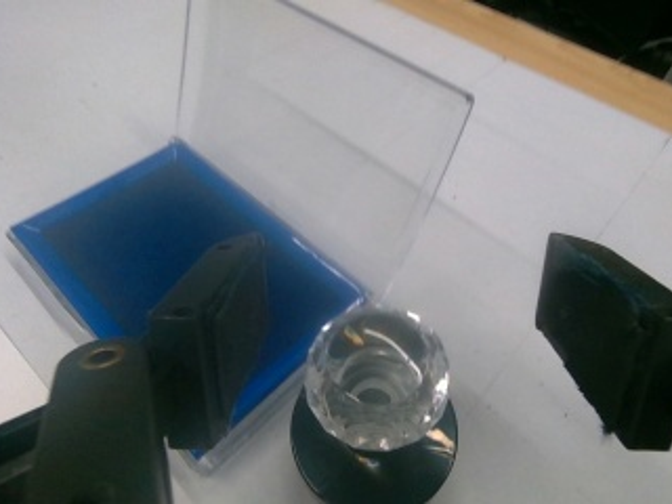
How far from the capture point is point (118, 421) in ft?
0.188

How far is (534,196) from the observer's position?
0.236 m

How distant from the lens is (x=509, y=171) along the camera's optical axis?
0.813 ft

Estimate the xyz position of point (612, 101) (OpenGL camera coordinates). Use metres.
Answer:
(0.202, 0.110, -0.319)

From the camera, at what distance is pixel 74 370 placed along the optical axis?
0.067m

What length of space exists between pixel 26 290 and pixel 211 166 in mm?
94

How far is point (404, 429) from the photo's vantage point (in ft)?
0.325

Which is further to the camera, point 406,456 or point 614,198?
point 614,198

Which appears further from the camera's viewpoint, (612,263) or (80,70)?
(80,70)

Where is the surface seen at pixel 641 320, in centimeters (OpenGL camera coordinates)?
(4.8, -1.1, -6.9)

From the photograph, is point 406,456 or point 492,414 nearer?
point 406,456

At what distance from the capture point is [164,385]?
7.3 cm

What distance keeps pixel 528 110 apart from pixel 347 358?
244mm

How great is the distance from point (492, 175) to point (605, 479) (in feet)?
0.504

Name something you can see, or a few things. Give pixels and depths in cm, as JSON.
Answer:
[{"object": "crystal-knobbed stamp", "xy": [374, 404], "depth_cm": 9.9}]

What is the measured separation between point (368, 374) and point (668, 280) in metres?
0.181

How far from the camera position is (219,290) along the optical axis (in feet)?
0.259

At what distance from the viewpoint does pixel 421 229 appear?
8.72 inches
